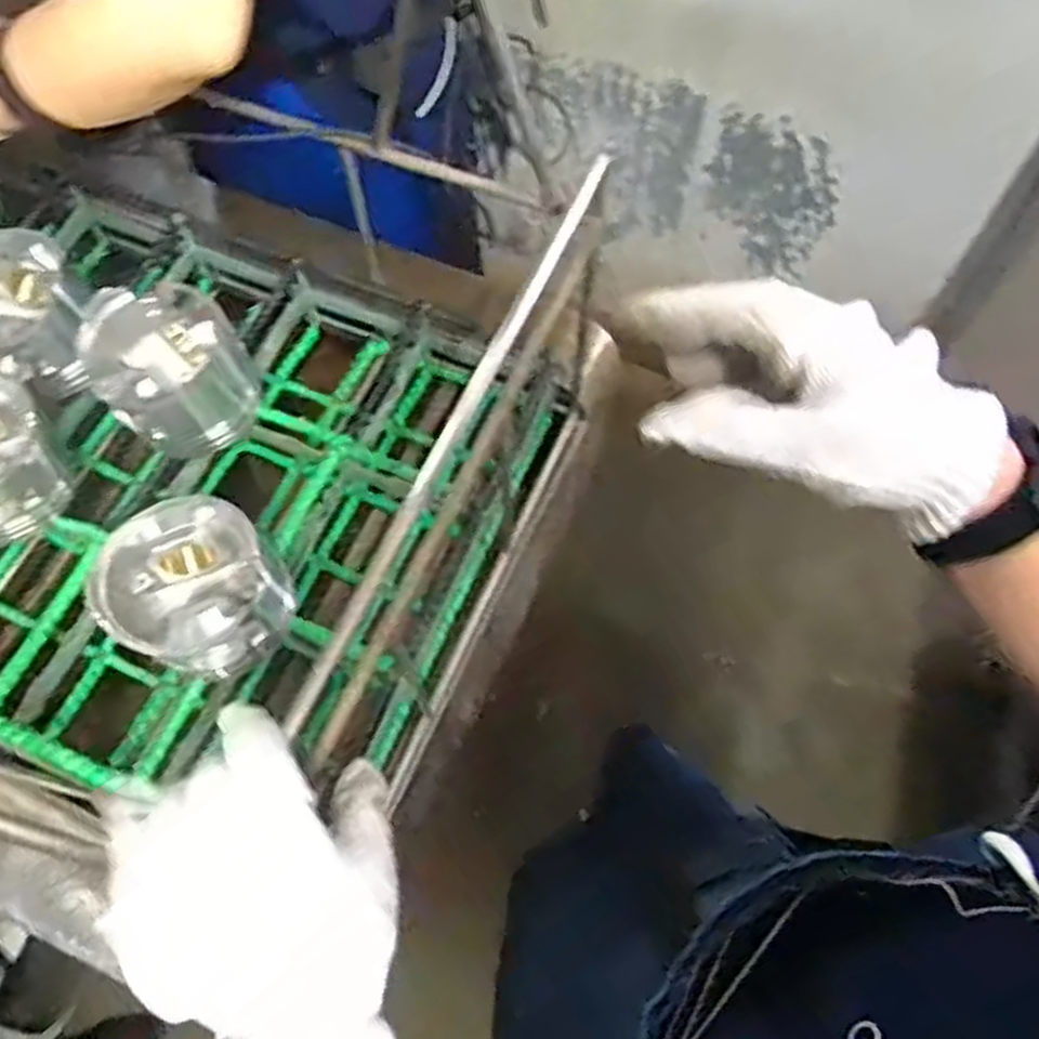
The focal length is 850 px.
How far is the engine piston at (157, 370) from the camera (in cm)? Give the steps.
Endpoints: (83, 370), (259, 371)
Physical size ≈ 14.5 cm
Apparent size = √((259 - 83)² + (371 - 370)²) = 176 px
Depth = focal length · physical size / apparent size = 850 · 14.5 / 176 = 70.0 cm
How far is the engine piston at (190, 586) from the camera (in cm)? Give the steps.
Endpoints: (86, 589), (294, 589)
Physical size ≈ 14.9 cm
Apparent size = 294 - 86 = 208 px
Depth = focal length · physical size / apparent size = 850 · 14.9 / 208 = 60.9 cm
